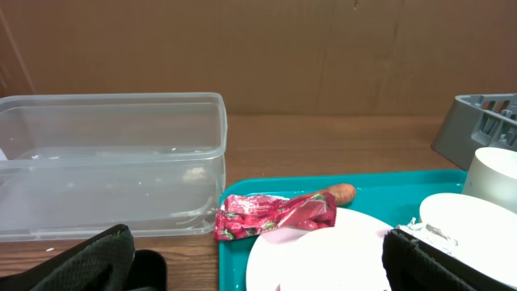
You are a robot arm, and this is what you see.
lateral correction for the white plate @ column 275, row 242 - Right
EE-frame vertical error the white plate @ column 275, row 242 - 0.142 metres down
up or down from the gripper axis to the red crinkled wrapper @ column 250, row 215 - Down
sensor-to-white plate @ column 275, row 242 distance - 0.279 metres
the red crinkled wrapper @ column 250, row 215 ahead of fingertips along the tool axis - 0.150 metres
